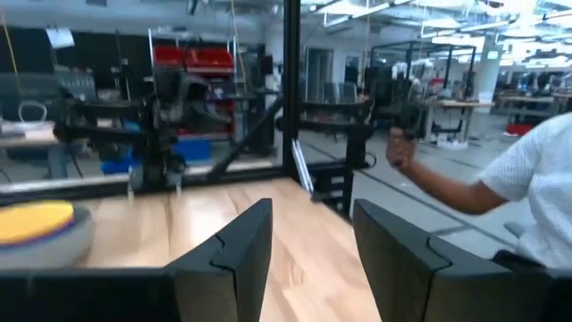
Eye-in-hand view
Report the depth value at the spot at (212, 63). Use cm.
414.4 cm

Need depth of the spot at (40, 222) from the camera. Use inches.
16.7 in

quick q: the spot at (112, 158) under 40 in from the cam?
No

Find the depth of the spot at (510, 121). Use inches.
193.9 in

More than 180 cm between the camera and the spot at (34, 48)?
Yes

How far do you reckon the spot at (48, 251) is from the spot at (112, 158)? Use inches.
84.7 in

